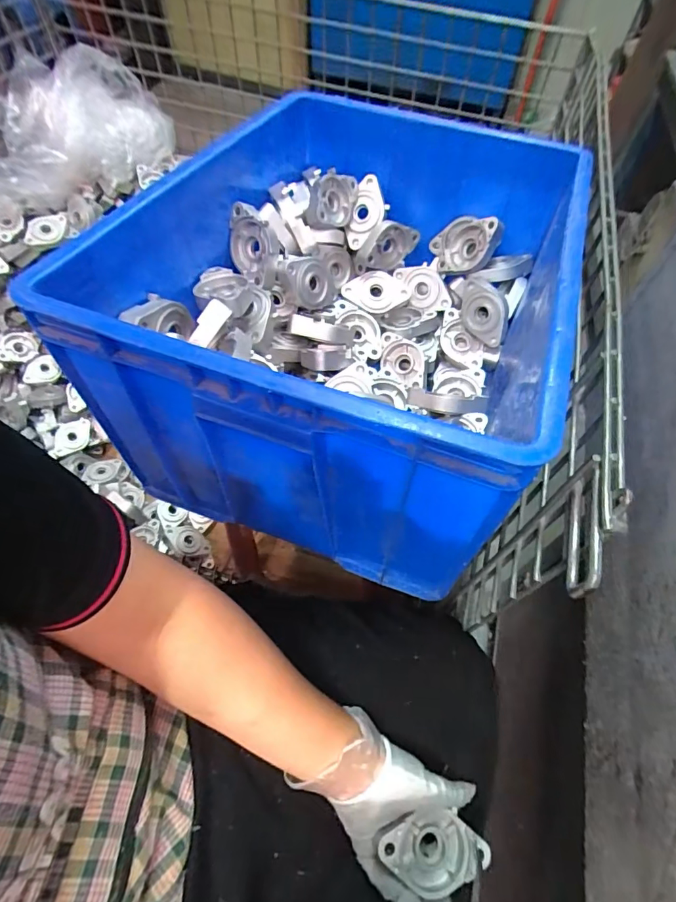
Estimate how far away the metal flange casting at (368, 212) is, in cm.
66.3
